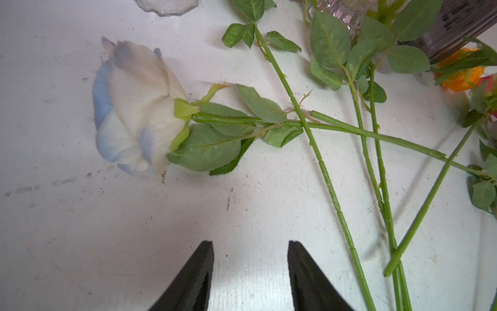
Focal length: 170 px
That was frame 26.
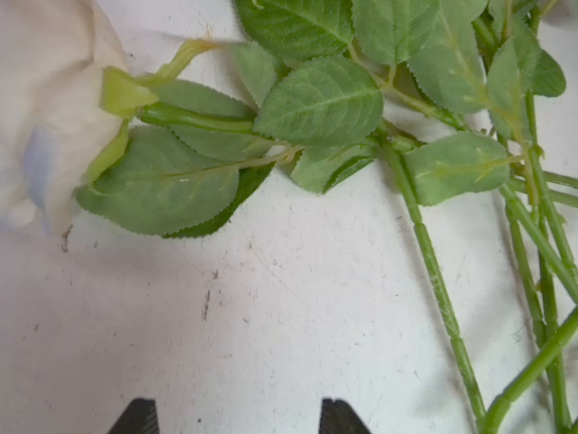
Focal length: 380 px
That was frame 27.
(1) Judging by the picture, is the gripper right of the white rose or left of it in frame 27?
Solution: right
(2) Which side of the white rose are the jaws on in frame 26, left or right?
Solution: right
